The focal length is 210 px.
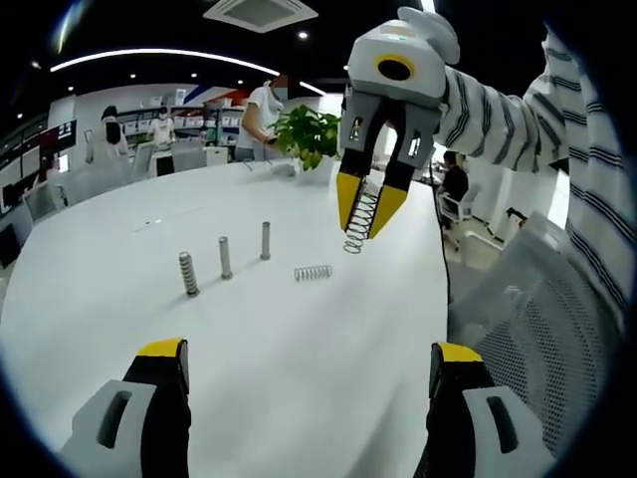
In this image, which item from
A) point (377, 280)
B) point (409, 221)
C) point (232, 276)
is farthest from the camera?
point (409, 221)

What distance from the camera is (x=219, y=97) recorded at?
181.34 inches

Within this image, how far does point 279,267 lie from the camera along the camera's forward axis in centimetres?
30.7

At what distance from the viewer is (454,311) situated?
257mm

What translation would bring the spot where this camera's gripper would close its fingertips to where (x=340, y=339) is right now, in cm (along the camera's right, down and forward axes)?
(2.5, 3.8, 9.2)

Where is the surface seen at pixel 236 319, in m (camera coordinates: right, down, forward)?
(-0.084, 0.077, 0.210)

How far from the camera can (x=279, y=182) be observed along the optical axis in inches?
31.15

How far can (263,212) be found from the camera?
49.1 centimetres

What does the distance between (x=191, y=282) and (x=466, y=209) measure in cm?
299.9

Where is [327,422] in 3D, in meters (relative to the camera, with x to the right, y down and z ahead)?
(0.011, 0.139, 0.125)

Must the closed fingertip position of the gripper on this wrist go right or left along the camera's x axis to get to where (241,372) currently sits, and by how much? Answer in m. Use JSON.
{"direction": "left", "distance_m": 0.068}

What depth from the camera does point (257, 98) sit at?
45.64 inches

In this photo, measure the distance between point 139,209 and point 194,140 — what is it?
2167 millimetres

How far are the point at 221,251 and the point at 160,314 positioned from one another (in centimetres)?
11.0

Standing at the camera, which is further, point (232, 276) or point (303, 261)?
point (303, 261)

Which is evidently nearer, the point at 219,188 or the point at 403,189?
the point at 403,189

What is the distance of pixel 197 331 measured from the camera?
18.4cm

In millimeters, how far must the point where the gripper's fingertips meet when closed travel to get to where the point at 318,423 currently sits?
81

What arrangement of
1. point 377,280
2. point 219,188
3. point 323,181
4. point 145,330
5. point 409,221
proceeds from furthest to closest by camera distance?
point 323,181 > point 219,188 > point 409,221 > point 377,280 > point 145,330

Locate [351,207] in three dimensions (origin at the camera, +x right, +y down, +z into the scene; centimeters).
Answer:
(3.0, -3.2, 16.4)

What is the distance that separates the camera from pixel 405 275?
13.02 inches

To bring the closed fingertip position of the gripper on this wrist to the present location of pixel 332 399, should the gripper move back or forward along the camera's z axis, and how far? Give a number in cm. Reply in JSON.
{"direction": "forward", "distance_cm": 2.9}

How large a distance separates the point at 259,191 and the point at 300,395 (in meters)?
0.613

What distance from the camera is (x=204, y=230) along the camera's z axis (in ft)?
1.232

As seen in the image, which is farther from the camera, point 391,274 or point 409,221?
point 409,221

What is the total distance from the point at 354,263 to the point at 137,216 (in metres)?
0.528

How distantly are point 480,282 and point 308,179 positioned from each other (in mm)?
735
